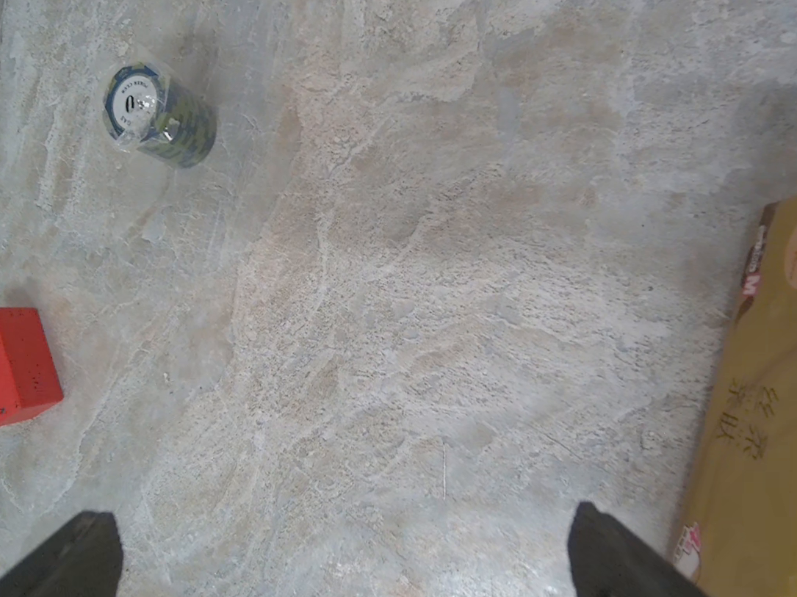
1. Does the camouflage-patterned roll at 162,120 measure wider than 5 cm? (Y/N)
N
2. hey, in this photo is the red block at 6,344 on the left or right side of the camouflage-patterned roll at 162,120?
left
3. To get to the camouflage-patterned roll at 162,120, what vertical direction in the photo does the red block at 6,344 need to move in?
up
